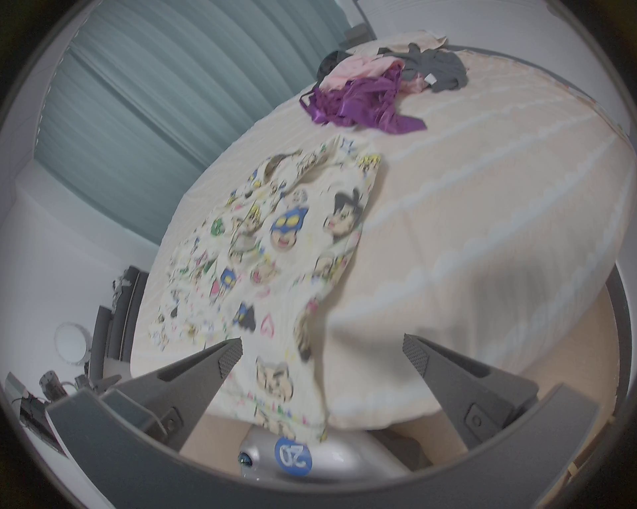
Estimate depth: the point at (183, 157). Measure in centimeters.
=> around 121.8 centimeters
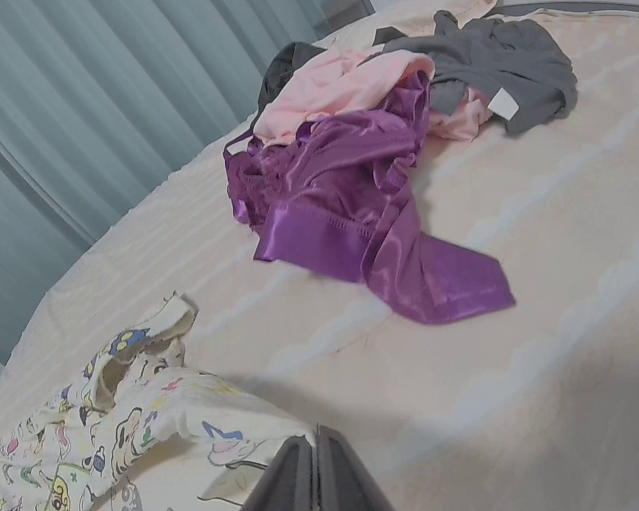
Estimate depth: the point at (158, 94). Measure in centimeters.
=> around 115.8 centimeters
